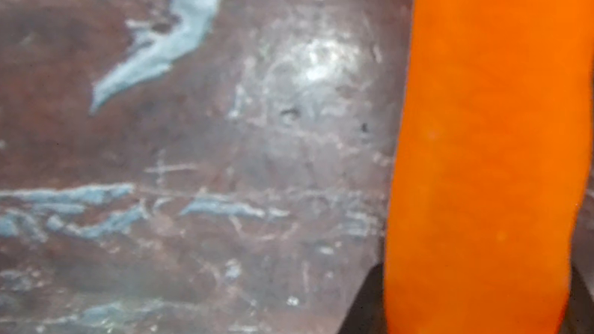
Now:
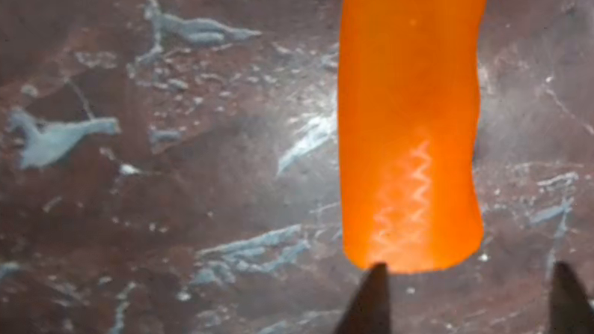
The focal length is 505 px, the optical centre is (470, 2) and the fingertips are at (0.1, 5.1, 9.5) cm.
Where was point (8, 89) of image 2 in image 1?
out of view
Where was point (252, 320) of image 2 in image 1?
[75, 294]
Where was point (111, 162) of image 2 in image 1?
out of view
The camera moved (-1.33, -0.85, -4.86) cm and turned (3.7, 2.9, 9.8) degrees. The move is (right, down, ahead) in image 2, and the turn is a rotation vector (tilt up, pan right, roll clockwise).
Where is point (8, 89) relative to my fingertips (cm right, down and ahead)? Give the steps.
Match in image 1: out of view, so can't triangulate
Estimated depth ≈ 11.2 cm
Right of the camera = (x - centre x) * depth / focal length = (8 - 470) * 11.2 / 505 = -10.2 cm
Down from the camera = (y - centre y) * depth / focal length = (89 - 2) * 11.2 / 505 = 1.9 cm
Offset = (right, down, depth) - fingertips = (-10.2, 1.9, 11.2) - (0.1, 5.1, 9.5) = (-10.3, -3.2, 1.7) cm
Between the fingers? no
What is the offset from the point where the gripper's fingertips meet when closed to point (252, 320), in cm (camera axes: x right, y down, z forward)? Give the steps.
Match in image 1: (75, 294)
Lens distortion: small
Corrected for the turn = (75, 294) rotated by (-3.7, -2.9, -9.8) degrees = (77, 425)
Parallax in x = 77 - 252 = -175 px
Pixels from centre = 77 - 470 = -393 px
Depth = (focal length * move right - pixels from centre * move ahead) / parallax = (505 * (-1.33) - (-393) * (-4.86)) / (-175) = (-671.65 - 1909.98) / (-175) = -2581.63 / (-175) = 14.8 cm
Right of the camera ≈ -6.4 cm
Down from the camera ≈ 8.8 cm
Offset = (right, down, depth) - fingertips = (-6.4, 8.8, 14.8) - (0.1, 5.1, 9.5) = (-6.5, 3.7, 5.3) cm
Between the fingers? no
